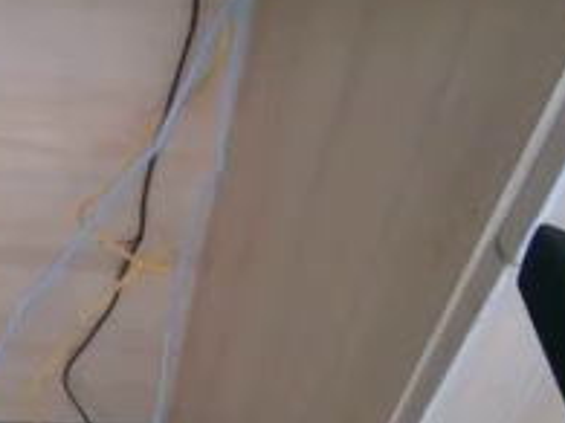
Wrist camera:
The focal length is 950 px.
> What's the camera depth reading for the point at [360, 146]?
About 58.5 centimeters.
> What's the camera depth reading for the point at [343, 18]?
About 63.2 centimeters.
> What's the camera depth reading for the point at [262, 415]?
About 76.8 centimeters.
> What's the camera depth reading for the point at [146, 99]?
About 92.9 centimeters.
> What's the camera depth reading for the point at [488, 378]?
About 44.7 centimeters.
> What's the camera depth reading for the point at [30, 59]?
About 88.2 centimeters.
> The point at [68, 407]: more than 300 centimeters from the lens or not?
No.
> Checking: how far is the point at [30, 59] from the point at [488, 378]?
About 58.1 centimeters.
